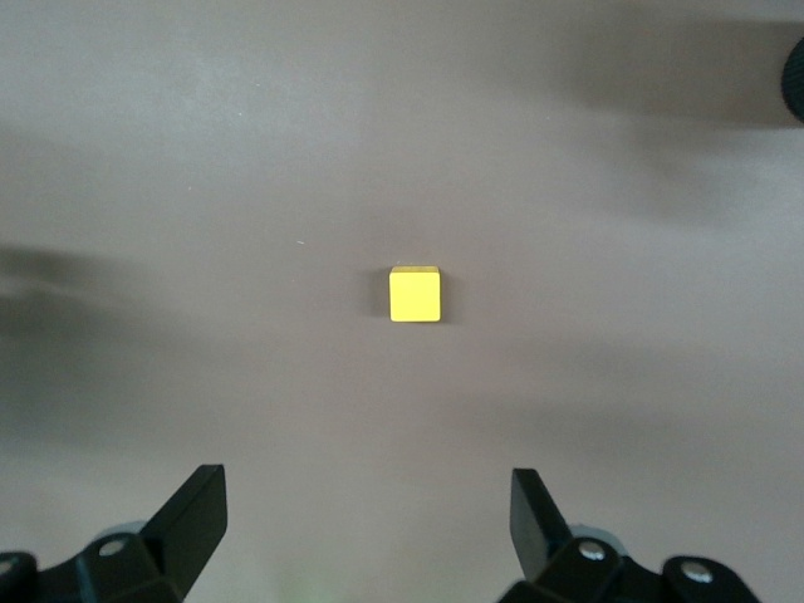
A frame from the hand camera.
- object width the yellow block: 0.050 m
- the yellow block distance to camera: 0.485 m
